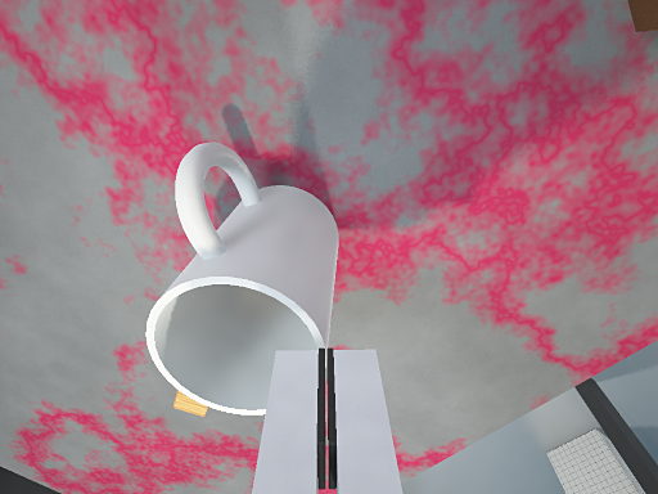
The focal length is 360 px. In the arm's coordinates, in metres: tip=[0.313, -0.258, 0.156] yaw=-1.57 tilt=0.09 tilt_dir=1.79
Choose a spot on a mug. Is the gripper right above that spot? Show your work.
Mug: pixel (238, 322)
Where the gripper would land: (340, 231)
Offset right in the picture ≈ -0.052 m
Offset up in the picture ≈ -0.031 m
Picture right, in the arm's axes = (cos(yaw), sin(yaw)) = (cos(-1.57), sin(-1.57)) = (0.001, -1.000)
Picture up, in the arm's axes = (-sin(yaw), cos(yaw)) = (1.000, 0.001)
Move = offset right × picture right + offset up × picture up = -0.052 × (0.001, -1.000) + (-0.031) × (1.000, 0.001) = (-0.031, 0.052) m
Goal = tip + move = (0.313, -0.258) + (-0.031, 0.052) = (0.282, -0.206) m
Length of the move = √((-0.031)² + 0.052²) = 0.061 m
Lined up (within 0.02 m)? 0.061 ≥ 0.02, so no
